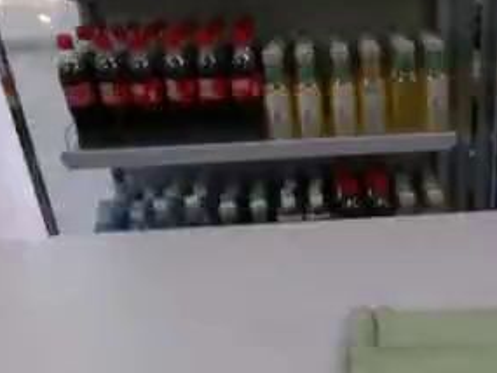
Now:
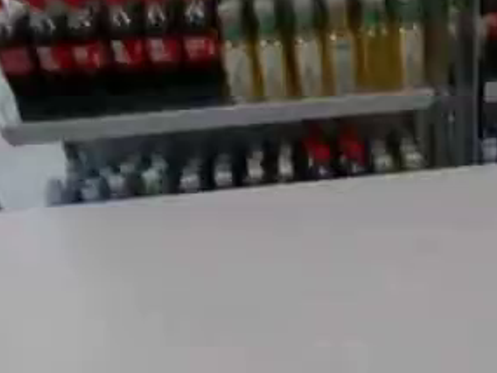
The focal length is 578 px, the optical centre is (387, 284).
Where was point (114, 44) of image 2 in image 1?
[168, 82]
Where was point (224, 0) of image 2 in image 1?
[268, 46]
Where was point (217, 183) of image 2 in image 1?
[252, 211]
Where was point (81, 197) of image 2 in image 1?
[127, 219]
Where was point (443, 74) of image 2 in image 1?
[466, 118]
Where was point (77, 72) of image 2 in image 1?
[133, 106]
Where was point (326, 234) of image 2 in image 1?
[359, 266]
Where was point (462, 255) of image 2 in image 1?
[473, 289]
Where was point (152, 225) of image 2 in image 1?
[212, 252]
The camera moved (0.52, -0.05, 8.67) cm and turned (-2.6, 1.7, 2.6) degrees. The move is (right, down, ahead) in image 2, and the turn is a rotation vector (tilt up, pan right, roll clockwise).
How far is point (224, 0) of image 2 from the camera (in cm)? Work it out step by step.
Same point in image 1: (268, 46)
Lens distortion: small
With the camera's turn undone = (268, 46) rotated by (2.6, -1.7, -2.6) degrees = (236, 19)
Disparity in y = 19 − 0 = 19 px
Pixels from centre = 19 − 284 = -265 px
Depth = (focal length × move down − pixels from centre × move ahead) ÷ disparity = (578 × (-0.05) − (-265) × 8.67) ÷ 19 = (-28.9 − (-2297.55)) ÷ 19 = 2268.65 ÷ 19 = 119.4 cm
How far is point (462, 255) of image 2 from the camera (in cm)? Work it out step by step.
Same point in image 1: (473, 289)
Lens distortion: small
With the camera's turn undone = (473, 289) rotated by (2.6, -1.7, -2.6) degrees = (455, 259)
Disparity in x = 455 − 462 = -7 px, too small to triangulate
Estimated depth ≈ 43.6 cm
